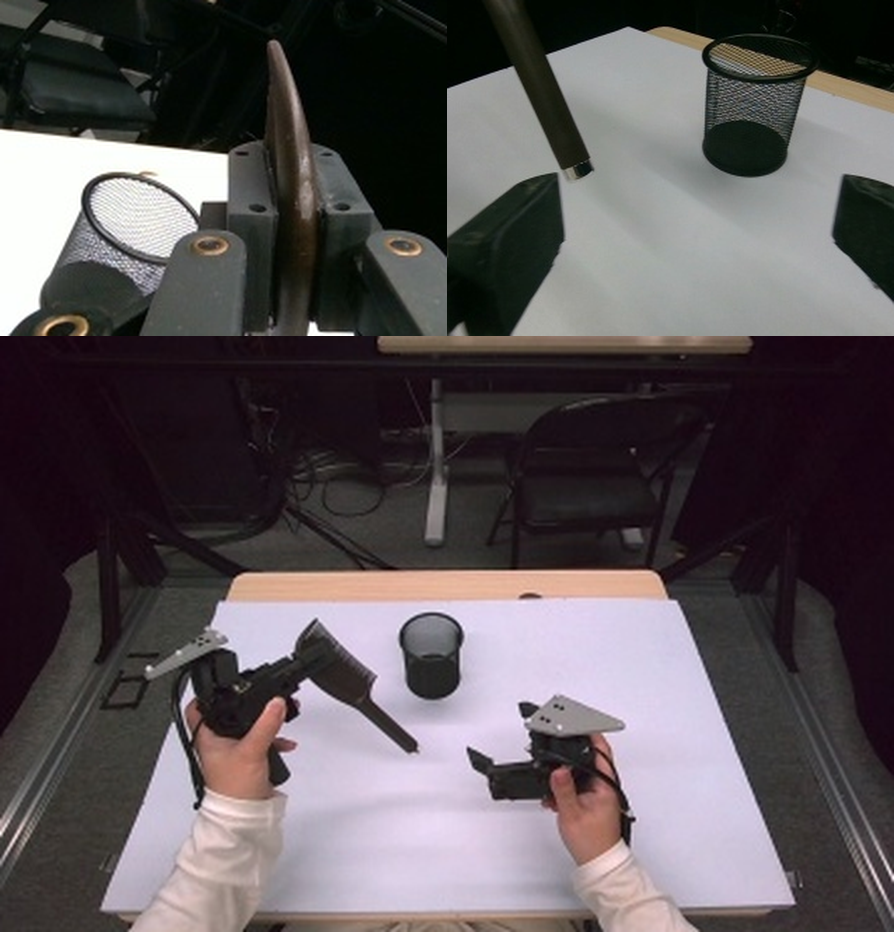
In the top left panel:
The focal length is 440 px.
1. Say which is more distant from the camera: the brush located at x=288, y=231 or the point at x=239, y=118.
The point at x=239, y=118
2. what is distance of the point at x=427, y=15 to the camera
~120.5 cm
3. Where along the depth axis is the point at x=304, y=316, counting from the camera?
~8.7 cm
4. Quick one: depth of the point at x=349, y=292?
~8.4 cm
